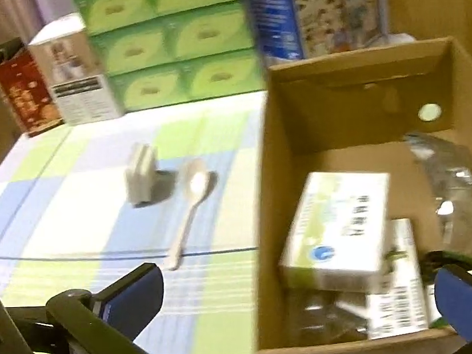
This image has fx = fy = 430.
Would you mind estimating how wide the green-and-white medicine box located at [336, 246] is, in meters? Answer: 0.075 meters
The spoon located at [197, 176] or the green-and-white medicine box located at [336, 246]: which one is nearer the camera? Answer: the green-and-white medicine box
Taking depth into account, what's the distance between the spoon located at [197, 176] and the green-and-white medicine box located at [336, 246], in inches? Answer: 11.5 inches
